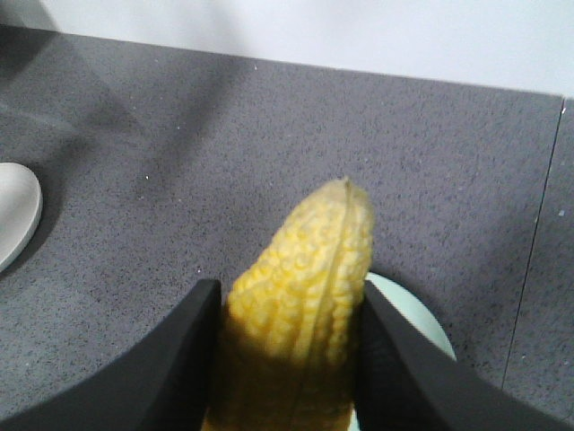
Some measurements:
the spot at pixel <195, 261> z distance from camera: 481 millimeters
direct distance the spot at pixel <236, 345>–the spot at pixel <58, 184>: 575 millimeters
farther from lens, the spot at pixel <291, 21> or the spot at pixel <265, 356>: the spot at pixel <291, 21>
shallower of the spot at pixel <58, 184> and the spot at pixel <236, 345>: the spot at pixel <236, 345>
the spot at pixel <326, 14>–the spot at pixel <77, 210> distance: 393 millimeters
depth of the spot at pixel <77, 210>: 560 millimeters
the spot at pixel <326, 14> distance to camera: 542 millimeters
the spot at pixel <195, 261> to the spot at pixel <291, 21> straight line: 329 millimeters
